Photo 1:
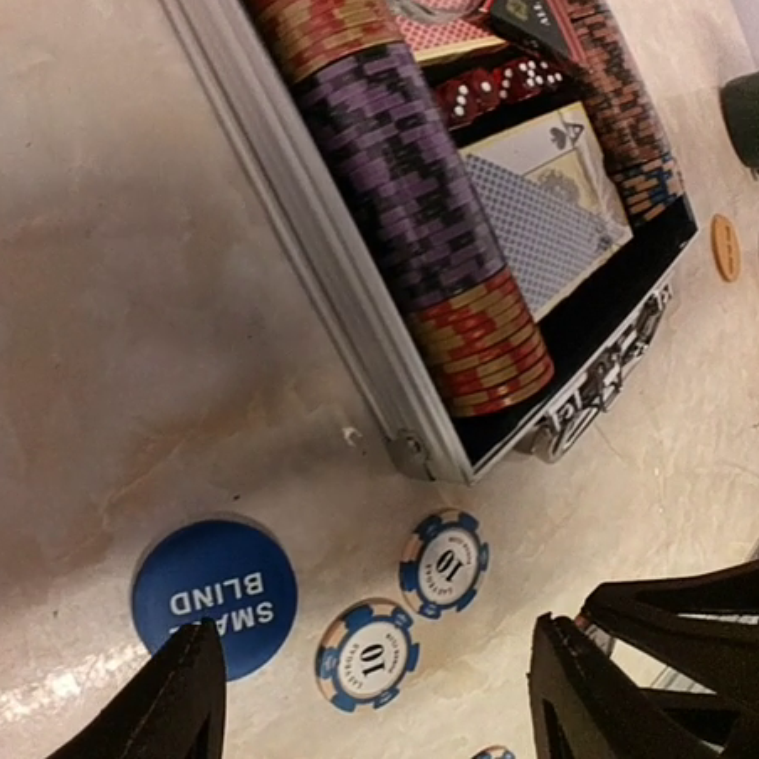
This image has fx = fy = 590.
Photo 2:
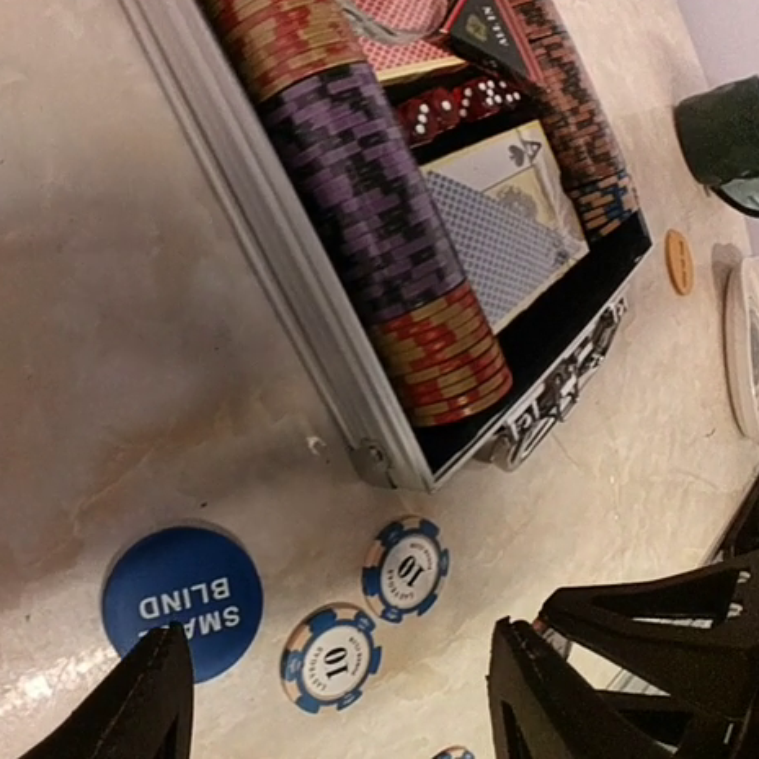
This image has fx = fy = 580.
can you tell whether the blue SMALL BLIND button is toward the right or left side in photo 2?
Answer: left
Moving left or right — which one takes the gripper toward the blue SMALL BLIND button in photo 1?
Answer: left
